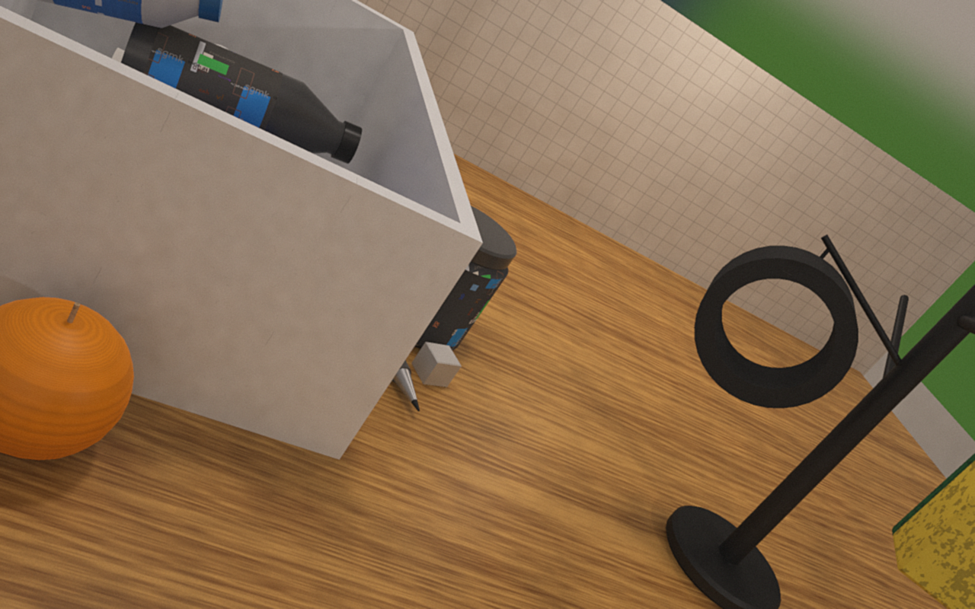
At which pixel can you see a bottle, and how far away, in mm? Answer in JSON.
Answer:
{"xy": [241, 89], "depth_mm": 598}

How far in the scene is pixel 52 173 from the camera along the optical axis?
1.315ft

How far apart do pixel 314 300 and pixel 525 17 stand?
724 mm

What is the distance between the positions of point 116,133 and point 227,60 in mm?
223

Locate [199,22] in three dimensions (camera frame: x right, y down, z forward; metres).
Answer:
(-0.249, -0.244, 0.742)

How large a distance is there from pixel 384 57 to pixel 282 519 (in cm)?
47.1

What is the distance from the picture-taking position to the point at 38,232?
16.35 inches

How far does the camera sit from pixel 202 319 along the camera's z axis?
457 millimetres

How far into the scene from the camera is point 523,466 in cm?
63.5

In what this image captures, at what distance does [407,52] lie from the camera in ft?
2.383

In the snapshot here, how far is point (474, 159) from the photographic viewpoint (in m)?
1.166

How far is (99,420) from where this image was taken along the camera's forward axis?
15.32 inches

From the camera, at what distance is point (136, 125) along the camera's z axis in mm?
395

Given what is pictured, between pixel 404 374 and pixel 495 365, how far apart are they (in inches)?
5.35

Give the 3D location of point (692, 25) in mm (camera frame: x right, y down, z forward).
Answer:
(264, -359, 1102)

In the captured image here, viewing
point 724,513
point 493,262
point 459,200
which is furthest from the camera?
point 724,513

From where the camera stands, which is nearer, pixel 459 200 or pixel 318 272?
pixel 318 272
